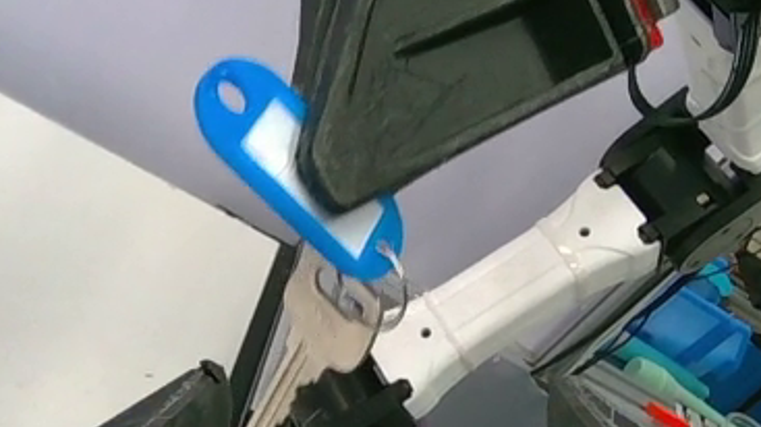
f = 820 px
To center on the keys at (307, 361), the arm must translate left.
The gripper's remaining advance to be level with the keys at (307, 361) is 210 millimeters.
